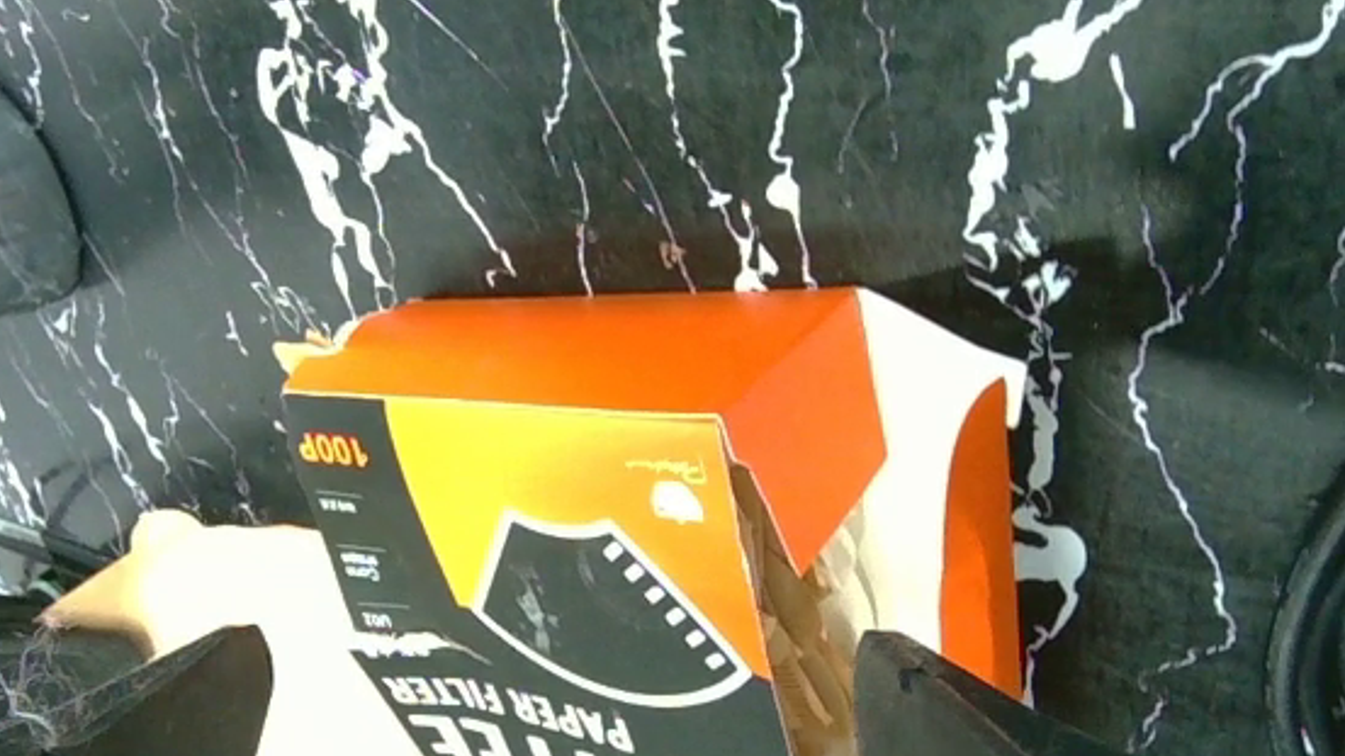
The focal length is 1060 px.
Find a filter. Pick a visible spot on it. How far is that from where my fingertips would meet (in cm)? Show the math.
Where the fingertips would meet: pixel (551, 651), depth ≈ 14.9 cm
Filter: pixel (580, 601), depth ≈ 22.7 cm
Forward = object depth − fingertip depth = 22.7 − 14.9 = 7.8 cm
Right of the fingertips ≈ 0.2 cm
Down from the fingertips ≈ -0.1 cm
Total distance = √(forward² + right² + down²) = √(7.8² + 0.2² + (-0.1)²) = 7.8 cm
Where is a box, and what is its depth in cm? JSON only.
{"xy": [638, 489], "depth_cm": 19.7}
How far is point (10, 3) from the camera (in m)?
0.328
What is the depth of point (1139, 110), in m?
0.165
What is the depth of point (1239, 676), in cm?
20.7
